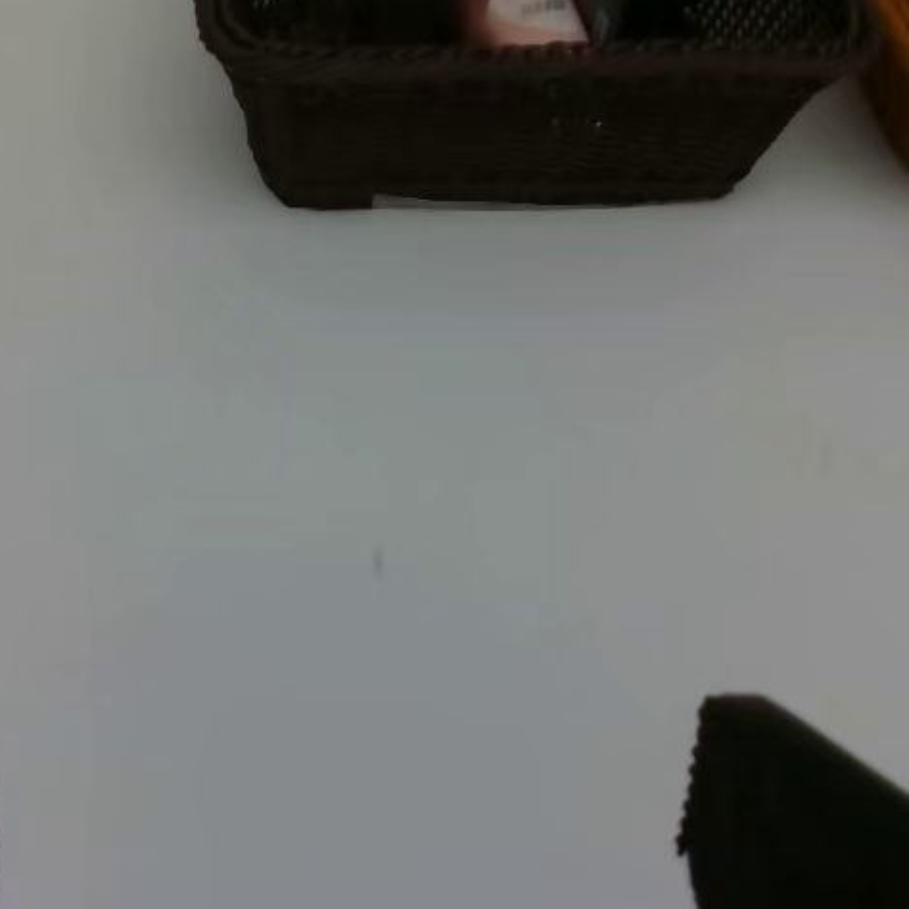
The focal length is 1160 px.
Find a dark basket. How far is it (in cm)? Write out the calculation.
Pixel: (526, 123)
Opposite edges: (236, 99), (808, 99)
Span in the image = 808 − 236 = 572 px
True span ≈ 25.3 cm
Distance from the camera = focal length × true span ÷ span in the image = 1160 × 25.3 ÷ 572 = 51.3 cm
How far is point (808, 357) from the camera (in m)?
0.536
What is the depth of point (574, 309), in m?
0.544
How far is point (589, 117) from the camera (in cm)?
52.2
